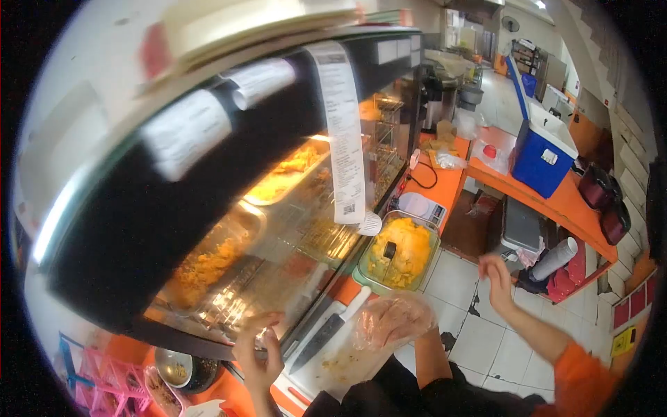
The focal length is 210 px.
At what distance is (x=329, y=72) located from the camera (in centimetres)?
20.3

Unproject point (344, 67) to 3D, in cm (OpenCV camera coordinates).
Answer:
(0.7, -17.0, 21.4)

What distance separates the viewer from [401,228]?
72.1cm

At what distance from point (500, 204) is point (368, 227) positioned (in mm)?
1539

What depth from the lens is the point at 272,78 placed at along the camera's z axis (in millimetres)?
148

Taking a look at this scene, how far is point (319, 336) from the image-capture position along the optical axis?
1.829 ft

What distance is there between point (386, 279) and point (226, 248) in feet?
1.651

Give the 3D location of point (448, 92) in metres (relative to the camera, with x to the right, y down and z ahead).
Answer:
(0.635, -0.673, 0.966)

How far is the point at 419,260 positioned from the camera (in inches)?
24.96

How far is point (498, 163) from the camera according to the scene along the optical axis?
998 mm

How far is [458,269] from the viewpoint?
1429mm

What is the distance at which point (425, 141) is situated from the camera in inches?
42.38

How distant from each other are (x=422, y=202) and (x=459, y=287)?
1035 mm

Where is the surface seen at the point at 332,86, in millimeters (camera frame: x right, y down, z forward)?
(-7, -140, 213)

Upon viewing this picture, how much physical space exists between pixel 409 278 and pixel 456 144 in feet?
2.551

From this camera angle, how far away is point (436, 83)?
0.888 m

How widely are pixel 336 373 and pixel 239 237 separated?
1.513ft
